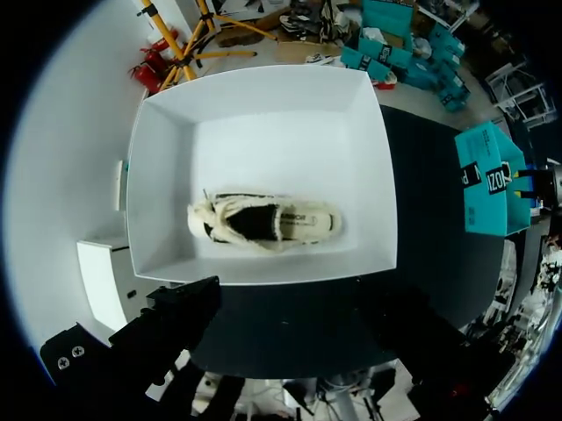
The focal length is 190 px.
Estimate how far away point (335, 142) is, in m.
0.338
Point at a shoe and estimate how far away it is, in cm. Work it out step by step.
Pixel: (270, 224)
Edges: (261, 251), (266, 196)
Span in the image = sqrt((266 - 261)^2 + (251 - 196)^2) = 55 px
Actual span ≈ 8.1 cm
Depth = focal length * actual span / span in the image = 190 * 8.1 / 55 = 28.0 cm
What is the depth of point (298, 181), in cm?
33.9
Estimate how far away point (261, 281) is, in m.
0.215
